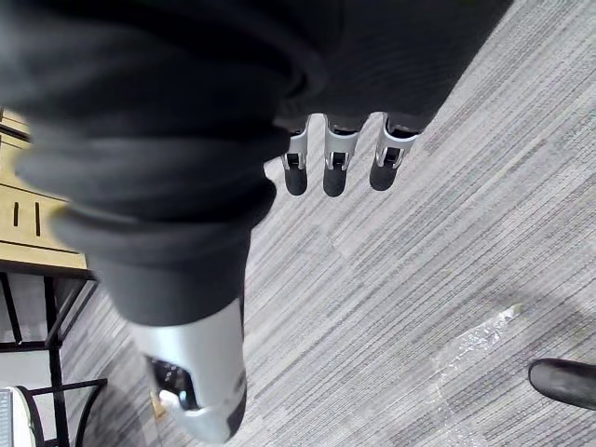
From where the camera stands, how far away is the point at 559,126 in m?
0.541

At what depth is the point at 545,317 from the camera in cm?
52.6

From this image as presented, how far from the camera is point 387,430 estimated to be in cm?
65.3

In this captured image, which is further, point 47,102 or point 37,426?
point 37,426

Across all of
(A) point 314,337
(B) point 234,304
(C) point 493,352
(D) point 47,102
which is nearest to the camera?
(D) point 47,102

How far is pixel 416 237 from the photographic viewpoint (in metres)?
0.664

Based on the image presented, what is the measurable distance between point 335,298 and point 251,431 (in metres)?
0.514

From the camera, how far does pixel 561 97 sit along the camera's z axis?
1.780 feet

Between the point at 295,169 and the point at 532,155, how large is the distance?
2.068 ft

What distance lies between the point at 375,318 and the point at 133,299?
708 millimetres

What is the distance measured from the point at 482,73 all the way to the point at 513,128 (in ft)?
0.487

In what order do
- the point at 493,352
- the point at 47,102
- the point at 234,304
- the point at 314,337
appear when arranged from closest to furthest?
the point at 47,102
the point at 234,304
the point at 493,352
the point at 314,337

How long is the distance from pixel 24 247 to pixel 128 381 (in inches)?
28.35

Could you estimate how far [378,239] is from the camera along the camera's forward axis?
2.334 ft

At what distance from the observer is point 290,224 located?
2.856ft

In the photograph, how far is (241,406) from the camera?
9.7cm

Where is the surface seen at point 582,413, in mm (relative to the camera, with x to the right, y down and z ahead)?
(518, 317, 478)

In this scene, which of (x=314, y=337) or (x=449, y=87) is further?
(x=314, y=337)

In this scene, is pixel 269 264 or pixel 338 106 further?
pixel 269 264

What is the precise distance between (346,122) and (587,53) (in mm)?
747

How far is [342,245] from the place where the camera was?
0.766m

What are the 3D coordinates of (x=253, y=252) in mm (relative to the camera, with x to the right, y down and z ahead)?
(-123, 61, 941)

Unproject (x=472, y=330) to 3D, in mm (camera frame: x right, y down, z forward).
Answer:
(382, 200, 589)
